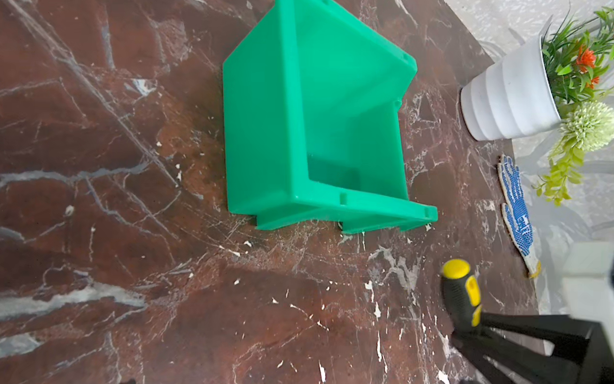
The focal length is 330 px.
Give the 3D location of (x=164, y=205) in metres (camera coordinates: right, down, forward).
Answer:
(-0.082, 0.008, 0.185)

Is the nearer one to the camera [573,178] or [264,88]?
[264,88]

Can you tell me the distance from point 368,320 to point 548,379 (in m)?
0.130

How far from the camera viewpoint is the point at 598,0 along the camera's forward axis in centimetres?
66.3

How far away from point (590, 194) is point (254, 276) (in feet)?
2.454

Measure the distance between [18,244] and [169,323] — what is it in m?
0.077

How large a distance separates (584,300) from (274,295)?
172 mm

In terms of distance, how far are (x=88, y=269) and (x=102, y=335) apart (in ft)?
0.100

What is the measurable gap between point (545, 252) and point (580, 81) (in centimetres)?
38.4

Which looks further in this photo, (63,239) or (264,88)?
(264,88)

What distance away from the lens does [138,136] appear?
0.602 ft

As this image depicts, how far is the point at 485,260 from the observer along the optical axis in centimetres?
49.2

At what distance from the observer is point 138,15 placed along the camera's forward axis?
200 millimetres

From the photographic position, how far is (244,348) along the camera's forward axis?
0.649 feet

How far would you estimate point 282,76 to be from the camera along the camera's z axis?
165 mm

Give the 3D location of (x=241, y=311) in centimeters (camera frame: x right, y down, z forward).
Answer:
(-4.2, 7.2, 20.3)

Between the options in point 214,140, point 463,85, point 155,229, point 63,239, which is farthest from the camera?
point 463,85

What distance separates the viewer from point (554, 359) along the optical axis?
7.79 inches

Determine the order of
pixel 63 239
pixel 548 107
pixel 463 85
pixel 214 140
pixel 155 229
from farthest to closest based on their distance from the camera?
1. pixel 463 85
2. pixel 548 107
3. pixel 214 140
4. pixel 155 229
5. pixel 63 239

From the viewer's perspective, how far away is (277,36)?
6.71 inches

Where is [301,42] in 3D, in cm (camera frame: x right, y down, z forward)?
(-0.4, -9.0, 21.9)

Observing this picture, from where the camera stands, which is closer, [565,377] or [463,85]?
[565,377]

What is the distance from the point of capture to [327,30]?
214 mm
